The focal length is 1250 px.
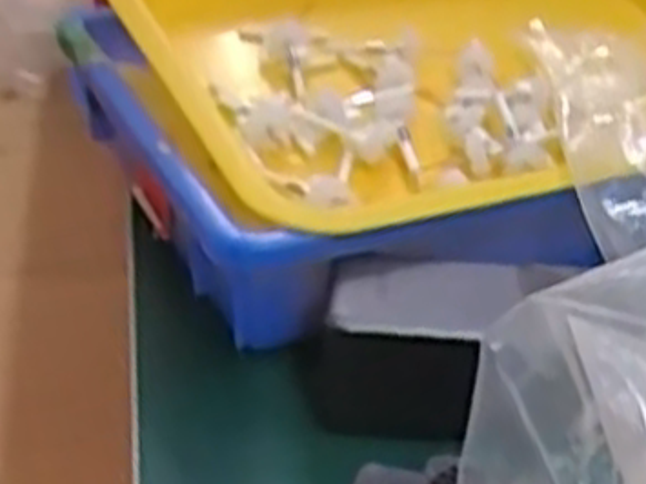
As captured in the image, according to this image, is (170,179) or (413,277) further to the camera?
(170,179)

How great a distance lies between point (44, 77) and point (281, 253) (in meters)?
1.85

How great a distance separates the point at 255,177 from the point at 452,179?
3.30 inches

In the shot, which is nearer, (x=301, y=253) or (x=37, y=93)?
(x=301, y=253)

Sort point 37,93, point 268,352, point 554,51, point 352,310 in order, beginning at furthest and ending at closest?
point 37,93 → point 554,51 → point 268,352 → point 352,310

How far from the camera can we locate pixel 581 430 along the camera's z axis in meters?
0.35

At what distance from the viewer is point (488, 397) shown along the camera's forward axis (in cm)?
33.6

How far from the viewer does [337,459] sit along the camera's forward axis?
0.47 metres

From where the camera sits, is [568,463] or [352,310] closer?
[568,463]

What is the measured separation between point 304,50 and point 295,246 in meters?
0.17

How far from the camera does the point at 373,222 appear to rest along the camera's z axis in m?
0.50

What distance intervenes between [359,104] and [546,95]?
0.09 m

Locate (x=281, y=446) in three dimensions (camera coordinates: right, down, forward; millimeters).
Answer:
(-16, 80, 502)

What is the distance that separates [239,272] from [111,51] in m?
0.22

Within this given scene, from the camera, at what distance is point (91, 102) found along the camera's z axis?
0.63 metres

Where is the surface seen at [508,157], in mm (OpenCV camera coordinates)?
(84, -38, 563)

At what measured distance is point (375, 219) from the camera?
19.76 inches

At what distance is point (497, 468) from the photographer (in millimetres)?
349

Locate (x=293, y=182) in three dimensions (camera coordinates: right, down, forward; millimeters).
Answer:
(-12, -25, 542)

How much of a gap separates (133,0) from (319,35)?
3.55 inches

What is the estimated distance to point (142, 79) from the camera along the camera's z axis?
63.9cm

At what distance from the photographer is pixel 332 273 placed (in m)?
0.49

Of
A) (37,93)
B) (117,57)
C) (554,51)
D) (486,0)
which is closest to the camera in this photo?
(554,51)
